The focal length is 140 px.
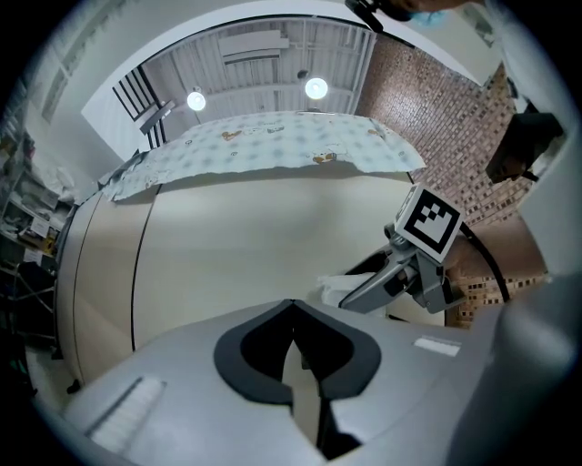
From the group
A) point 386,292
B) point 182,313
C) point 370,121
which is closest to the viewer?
point 386,292

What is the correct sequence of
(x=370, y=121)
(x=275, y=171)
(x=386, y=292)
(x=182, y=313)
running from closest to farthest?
1. (x=386, y=292)
2. (x=182, y=313)
3. (x=275, y=171)
4. (x=370, y=121)

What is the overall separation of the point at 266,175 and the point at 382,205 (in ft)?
1.085

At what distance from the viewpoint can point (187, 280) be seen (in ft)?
0.874

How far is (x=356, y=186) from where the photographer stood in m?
0.352

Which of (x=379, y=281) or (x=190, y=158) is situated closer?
(x=379, y=281)

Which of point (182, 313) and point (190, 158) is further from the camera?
point (190, 158)

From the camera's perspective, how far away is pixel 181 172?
1.169ft

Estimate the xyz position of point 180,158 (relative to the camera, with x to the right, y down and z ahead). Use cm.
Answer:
(-40.8, -26.8, 39.2)

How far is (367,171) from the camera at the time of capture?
358 millimetres

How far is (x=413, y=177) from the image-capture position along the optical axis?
0.372m

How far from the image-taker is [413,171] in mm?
373

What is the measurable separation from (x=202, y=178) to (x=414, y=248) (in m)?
0.525

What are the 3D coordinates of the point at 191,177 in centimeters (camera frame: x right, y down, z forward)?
(-33.3, -17.9, 38.5)

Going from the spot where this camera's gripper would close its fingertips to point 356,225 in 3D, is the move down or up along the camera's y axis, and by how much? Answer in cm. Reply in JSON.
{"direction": "up", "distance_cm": 6.7}

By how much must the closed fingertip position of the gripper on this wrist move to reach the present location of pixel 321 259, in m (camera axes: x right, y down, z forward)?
(0.056, 0.007, 0.171)

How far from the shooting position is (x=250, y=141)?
15.83 inches

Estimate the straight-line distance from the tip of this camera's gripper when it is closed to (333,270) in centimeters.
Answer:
18.3

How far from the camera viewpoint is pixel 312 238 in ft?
0.982

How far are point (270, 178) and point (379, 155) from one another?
37.5cm

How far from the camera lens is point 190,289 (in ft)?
0.849

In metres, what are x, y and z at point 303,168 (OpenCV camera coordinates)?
(0.036, -0.180, 0.375)

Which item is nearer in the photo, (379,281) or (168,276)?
(379,281)

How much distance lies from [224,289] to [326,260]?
226 millimetres

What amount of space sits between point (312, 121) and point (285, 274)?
1.866 ft

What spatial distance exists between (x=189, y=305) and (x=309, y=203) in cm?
37.2

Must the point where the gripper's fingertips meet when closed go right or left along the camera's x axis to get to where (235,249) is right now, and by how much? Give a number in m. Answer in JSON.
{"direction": "left", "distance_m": 0.133}
